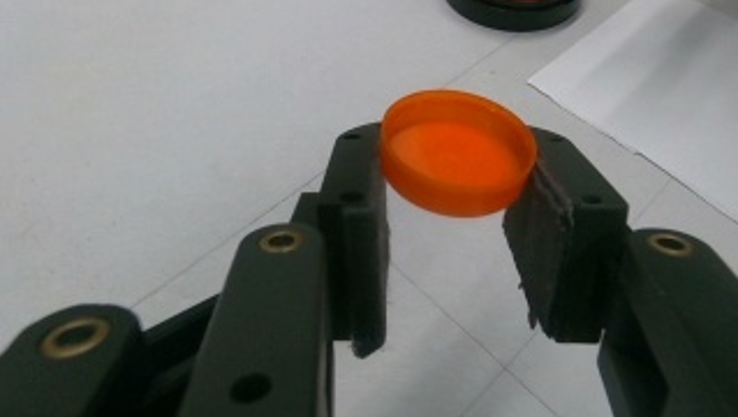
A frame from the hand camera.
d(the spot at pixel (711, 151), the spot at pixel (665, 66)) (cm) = 4.9
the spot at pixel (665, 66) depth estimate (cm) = 20.8
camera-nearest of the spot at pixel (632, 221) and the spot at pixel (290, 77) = spot at pixel (632, 221)
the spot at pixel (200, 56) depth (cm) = 22.2
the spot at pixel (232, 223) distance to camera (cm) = 17.1
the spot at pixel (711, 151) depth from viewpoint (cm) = 18.0
